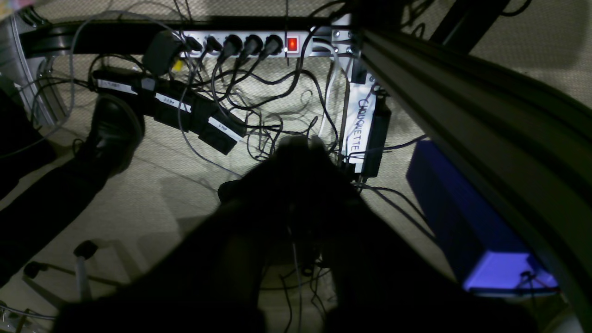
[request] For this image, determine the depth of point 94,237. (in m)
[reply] 1.133 metres.
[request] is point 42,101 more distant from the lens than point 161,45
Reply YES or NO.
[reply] YES.
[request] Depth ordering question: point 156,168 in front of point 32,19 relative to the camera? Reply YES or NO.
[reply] NO.
